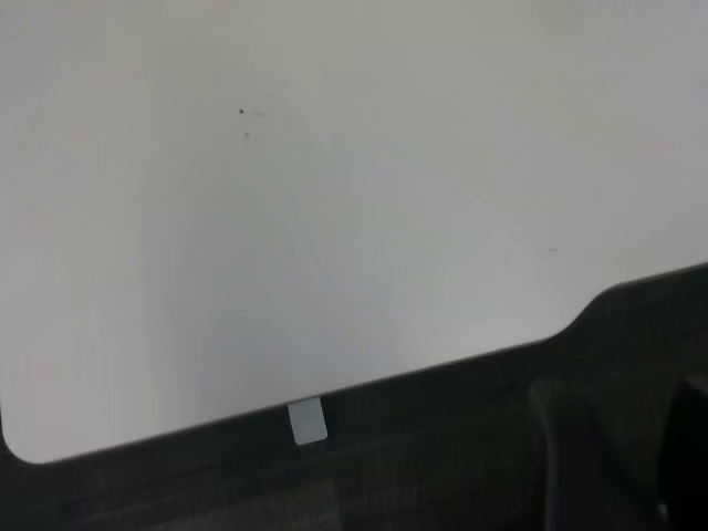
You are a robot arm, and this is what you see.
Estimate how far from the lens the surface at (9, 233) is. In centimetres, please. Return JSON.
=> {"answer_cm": 51.1}
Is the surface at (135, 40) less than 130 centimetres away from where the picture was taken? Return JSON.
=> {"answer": true}
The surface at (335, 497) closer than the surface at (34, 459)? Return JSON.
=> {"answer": false}
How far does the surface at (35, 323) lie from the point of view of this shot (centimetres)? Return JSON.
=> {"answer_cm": 49.3}
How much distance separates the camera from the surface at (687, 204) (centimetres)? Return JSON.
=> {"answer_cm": 49.3}
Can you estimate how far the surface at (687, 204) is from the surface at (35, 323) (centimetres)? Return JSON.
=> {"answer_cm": 47.7}
